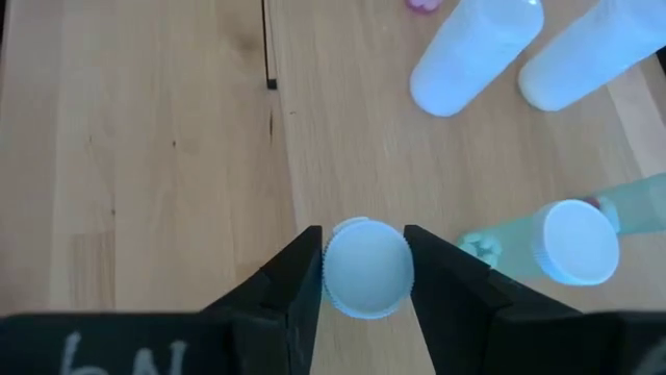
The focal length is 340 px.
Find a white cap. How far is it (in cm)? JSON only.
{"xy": [574, 235], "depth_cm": 10.5}
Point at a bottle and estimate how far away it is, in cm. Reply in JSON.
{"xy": [491, 27], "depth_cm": 12.8}
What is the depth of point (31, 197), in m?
0.277
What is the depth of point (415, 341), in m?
0.148
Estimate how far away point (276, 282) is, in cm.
6.9
